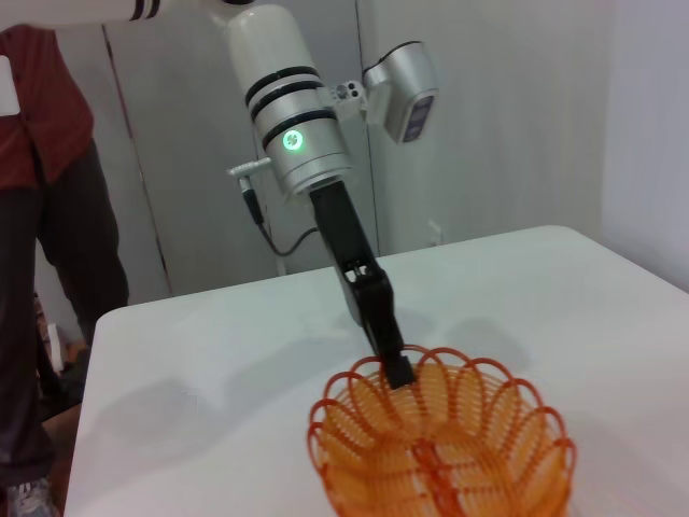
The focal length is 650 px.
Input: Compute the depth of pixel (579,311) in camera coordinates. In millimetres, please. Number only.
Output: 663
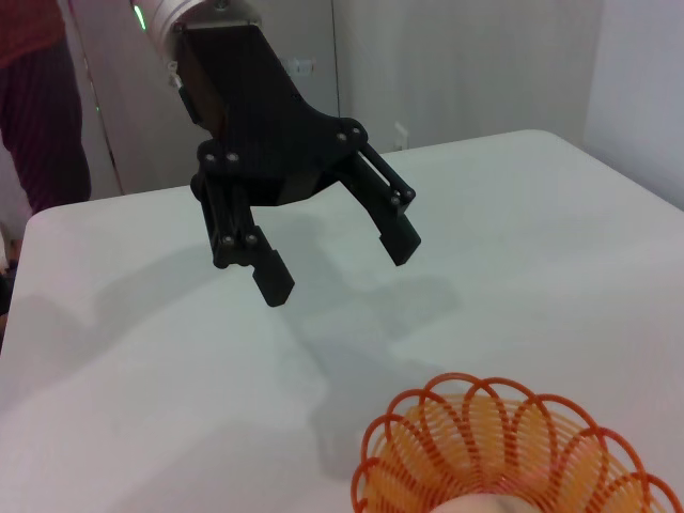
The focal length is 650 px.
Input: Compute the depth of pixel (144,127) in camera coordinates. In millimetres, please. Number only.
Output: 1834
